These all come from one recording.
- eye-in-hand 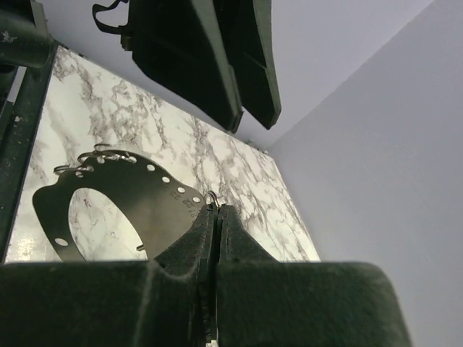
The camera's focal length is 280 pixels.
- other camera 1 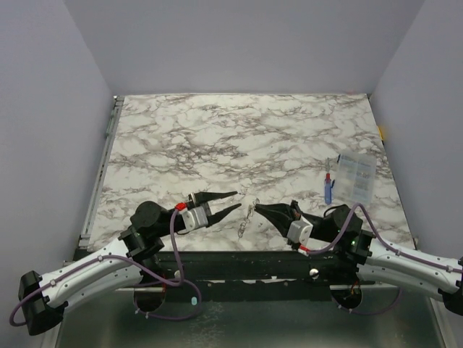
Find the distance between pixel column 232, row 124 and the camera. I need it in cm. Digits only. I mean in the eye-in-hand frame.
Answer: 15.2
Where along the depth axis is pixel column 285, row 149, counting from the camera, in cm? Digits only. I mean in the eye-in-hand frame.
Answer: 100.9
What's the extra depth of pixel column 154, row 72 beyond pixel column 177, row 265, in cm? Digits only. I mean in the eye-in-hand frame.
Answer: 10.3
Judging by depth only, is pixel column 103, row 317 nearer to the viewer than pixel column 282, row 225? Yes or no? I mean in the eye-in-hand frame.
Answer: yes
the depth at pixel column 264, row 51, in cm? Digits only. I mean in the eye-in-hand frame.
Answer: 16.9
